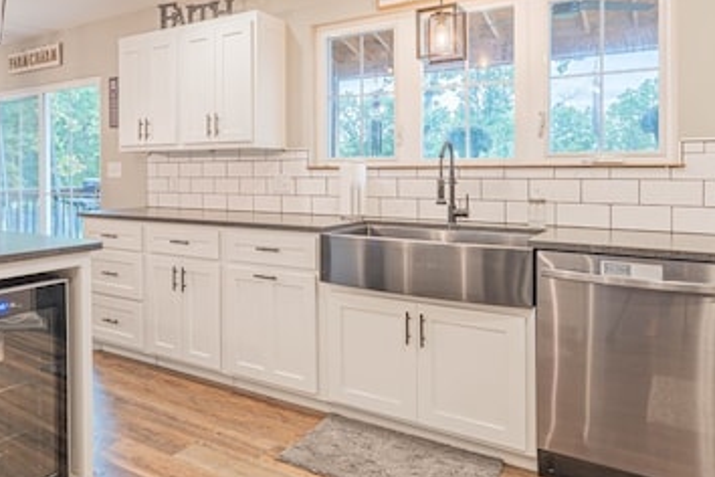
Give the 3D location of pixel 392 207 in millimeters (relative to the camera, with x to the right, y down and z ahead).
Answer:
(179, -193, 3423)

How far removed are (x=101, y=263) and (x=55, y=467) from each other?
1686 mm

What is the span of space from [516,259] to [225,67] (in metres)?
2.03

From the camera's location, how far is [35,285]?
76.1 inches

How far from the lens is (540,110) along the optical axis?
3.06 metres

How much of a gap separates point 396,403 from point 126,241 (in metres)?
1.90

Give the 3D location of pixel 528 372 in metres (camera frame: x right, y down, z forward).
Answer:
(0.65, 0.52, 2.58)

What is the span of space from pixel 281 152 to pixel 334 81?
22.1 inches

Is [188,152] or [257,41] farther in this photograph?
[188,152]

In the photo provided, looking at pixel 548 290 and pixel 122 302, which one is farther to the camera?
pixel 122 302

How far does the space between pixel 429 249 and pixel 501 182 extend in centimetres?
75

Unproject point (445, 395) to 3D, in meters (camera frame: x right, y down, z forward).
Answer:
(0.35, 0.66, 2.73)

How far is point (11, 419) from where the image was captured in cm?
194

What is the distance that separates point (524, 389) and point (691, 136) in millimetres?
1321

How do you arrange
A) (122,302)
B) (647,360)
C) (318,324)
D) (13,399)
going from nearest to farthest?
1. (13,399)
2. (647,360)
3. (318,324)
4. (122,302)

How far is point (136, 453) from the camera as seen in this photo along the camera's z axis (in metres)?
2.51

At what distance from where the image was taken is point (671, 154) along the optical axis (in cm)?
284

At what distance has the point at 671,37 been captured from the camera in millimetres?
2798

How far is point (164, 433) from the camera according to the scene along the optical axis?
272cm

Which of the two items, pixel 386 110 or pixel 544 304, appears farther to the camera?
pixel 386 110

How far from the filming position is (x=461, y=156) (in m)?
3.25

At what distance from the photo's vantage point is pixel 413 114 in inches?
131

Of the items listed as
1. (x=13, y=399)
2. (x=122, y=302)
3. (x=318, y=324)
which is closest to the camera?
(x=13, y=399)
